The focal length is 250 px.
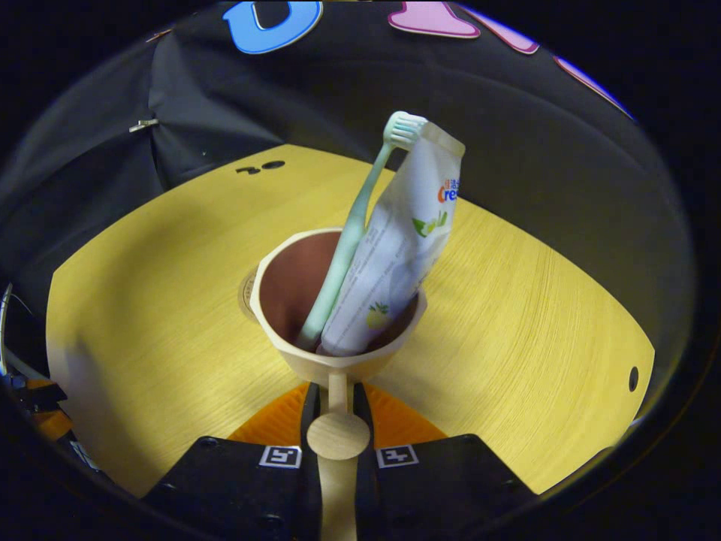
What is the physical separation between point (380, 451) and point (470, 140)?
1.294 feet

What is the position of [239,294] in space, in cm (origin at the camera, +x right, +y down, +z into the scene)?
(-12.4, 2.7, 22.6)

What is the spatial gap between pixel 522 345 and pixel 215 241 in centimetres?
39.7

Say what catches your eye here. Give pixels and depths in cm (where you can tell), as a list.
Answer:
- mint-green toothbrush (351, 232)
- dowel handle (338, 394): 9.0 cm

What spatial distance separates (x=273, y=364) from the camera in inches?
6.91

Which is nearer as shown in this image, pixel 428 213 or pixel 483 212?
pixel 428 213

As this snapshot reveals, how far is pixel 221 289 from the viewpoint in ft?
0.752

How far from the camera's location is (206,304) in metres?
0.214

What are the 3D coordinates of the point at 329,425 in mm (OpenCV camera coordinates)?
(-10, 66, 73)

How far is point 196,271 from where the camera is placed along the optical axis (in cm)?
24.7

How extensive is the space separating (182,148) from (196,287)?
781 millimetres

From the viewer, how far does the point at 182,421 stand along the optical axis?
0.122 metres

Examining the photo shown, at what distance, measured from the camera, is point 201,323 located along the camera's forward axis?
19.7 cm

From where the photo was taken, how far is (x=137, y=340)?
0.553 ft

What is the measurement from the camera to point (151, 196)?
0.625 metres

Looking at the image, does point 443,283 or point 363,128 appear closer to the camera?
point 443,283

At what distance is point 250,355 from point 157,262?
0.233m

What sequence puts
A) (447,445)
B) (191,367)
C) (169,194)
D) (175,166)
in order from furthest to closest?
1. (175,166)
2. (169,194)
3. (191,367)
4. (447,445)
